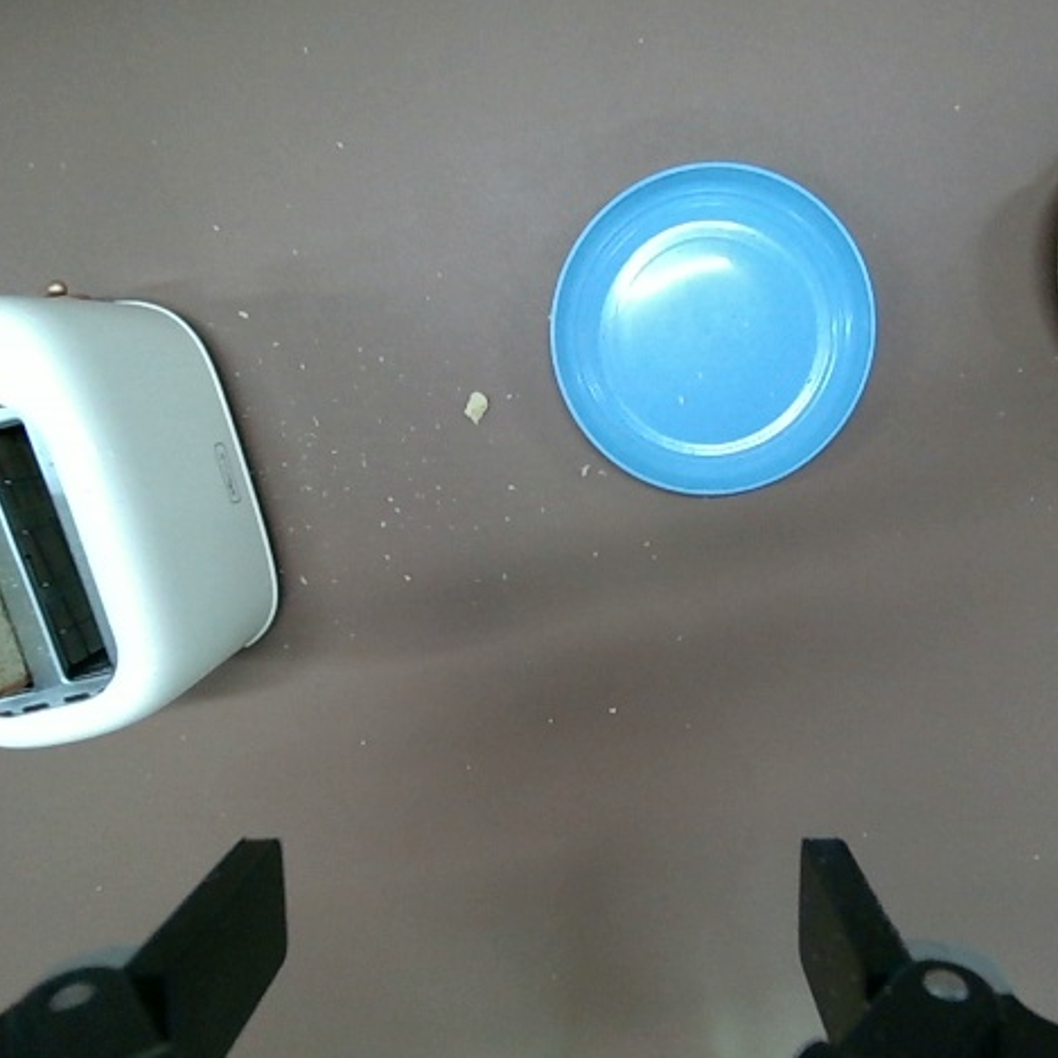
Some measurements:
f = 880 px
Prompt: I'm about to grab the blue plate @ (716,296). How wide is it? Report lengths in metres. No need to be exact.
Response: about 0.20 m

